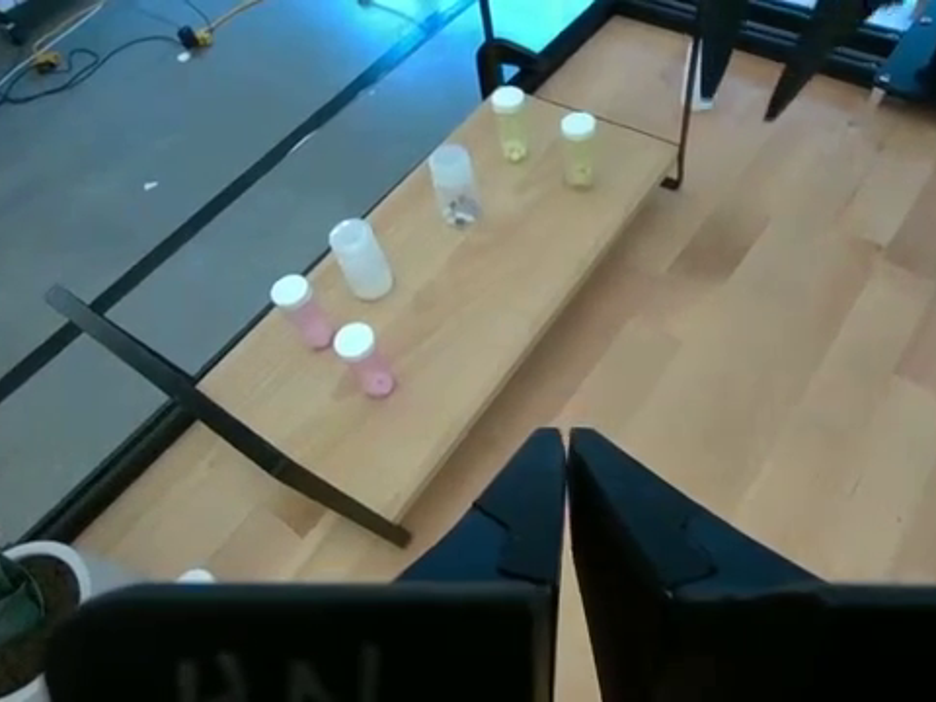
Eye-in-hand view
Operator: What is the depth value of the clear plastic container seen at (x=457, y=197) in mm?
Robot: About 514 mm.
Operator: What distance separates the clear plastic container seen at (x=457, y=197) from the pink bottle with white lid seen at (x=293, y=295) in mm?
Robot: About 158 mm.
